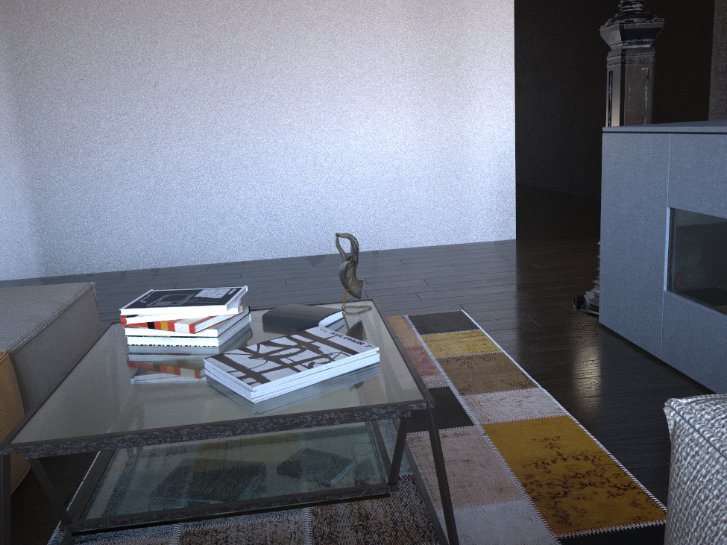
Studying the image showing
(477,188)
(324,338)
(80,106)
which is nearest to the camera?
(324,338)

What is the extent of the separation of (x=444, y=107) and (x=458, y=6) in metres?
0.68

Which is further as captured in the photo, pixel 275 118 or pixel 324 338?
pixel 275 118

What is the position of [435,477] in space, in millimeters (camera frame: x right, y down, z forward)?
(185, 529, 1703)

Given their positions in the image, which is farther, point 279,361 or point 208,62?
point 208,62

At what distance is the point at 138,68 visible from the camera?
4.39 metres

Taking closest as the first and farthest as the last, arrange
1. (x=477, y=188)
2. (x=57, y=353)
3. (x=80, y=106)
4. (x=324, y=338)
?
(x=324, y=338) → (x=57, y=353) → (x=80, y=106) → (x=477, y=188)

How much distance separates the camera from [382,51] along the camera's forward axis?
4.55 m

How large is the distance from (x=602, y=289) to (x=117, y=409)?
84.1 inches

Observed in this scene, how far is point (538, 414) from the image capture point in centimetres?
203

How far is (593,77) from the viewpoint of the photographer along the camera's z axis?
6683mm

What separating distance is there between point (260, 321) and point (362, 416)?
0.63 meters

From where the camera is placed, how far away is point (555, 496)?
1587mm

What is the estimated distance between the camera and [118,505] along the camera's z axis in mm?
1319

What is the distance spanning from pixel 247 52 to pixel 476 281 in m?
2.20

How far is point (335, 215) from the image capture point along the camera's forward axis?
4755 mm

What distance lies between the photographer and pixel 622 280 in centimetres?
261

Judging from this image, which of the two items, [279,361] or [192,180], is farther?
[192,180]

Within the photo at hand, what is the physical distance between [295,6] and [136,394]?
12.2ft

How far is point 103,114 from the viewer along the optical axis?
4.42 m

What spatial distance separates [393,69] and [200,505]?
150 inches

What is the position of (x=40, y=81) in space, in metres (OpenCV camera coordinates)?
(-2.11, -1.25, 4.33)

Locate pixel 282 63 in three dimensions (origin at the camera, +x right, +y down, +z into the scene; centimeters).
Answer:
(-55, -142, 449)
